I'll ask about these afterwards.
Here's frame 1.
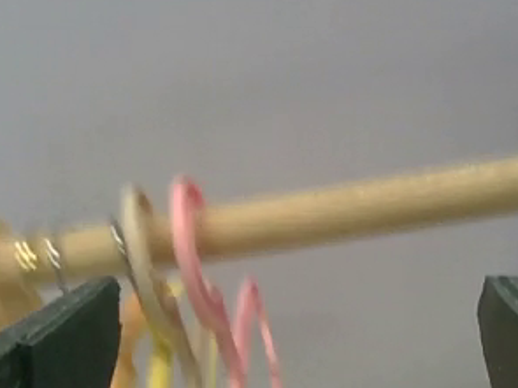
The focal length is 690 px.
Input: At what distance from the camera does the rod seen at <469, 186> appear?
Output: About 12.6 inches
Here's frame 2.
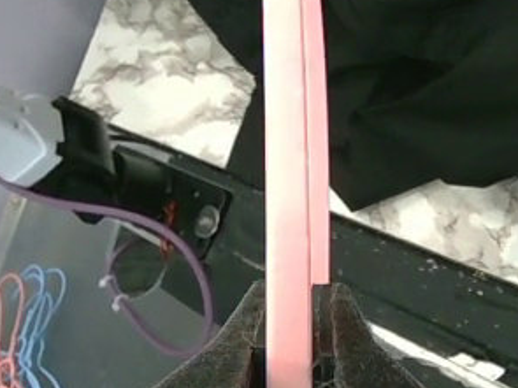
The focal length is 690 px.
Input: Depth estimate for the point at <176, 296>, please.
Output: About 26.0 inches
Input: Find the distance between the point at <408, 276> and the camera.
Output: About 19.7 inches
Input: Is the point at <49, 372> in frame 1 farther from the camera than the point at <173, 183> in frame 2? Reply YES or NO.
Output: NO
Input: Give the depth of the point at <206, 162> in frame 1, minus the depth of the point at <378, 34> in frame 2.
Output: 9.6 inches
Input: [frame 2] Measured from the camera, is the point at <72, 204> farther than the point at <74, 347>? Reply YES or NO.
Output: NO
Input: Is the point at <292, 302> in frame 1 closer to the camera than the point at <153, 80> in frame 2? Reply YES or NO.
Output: YES
